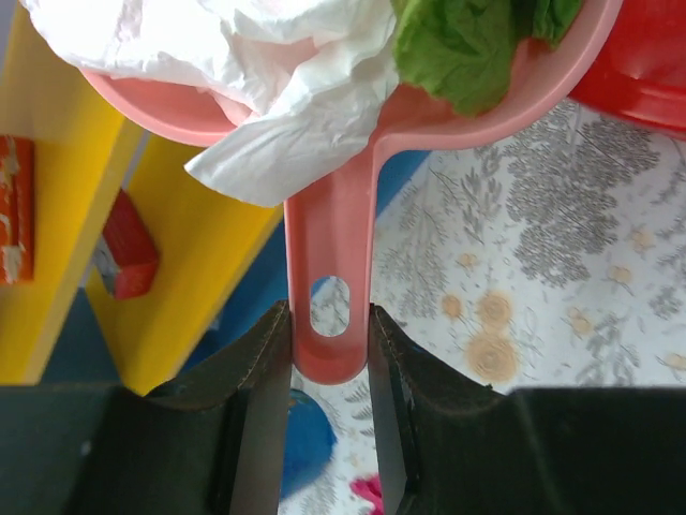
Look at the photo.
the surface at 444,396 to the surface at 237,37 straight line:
85 mm
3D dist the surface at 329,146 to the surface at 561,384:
324 mm
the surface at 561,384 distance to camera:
334 mm
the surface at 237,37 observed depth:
91 mm
